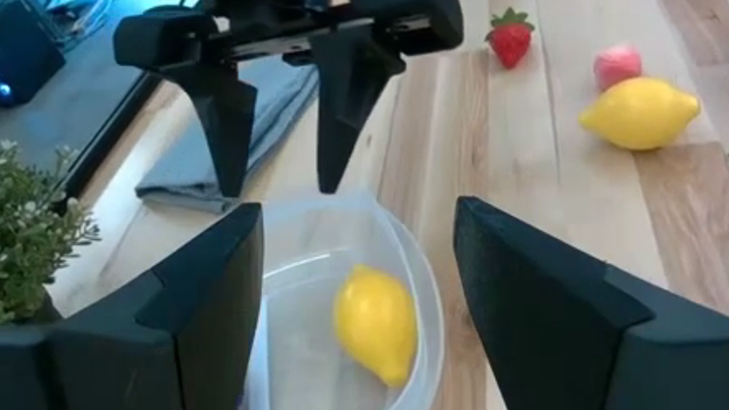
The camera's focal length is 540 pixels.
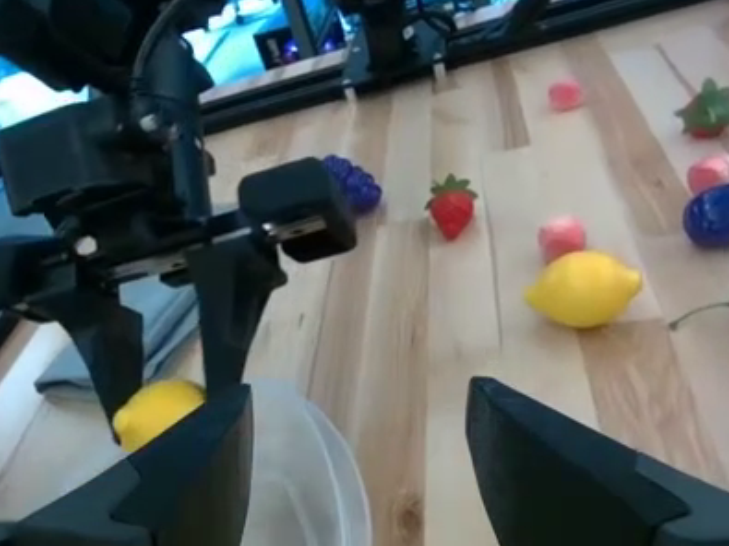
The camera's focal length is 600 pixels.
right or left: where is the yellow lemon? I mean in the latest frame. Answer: Left.
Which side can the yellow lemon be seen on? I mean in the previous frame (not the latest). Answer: Right.
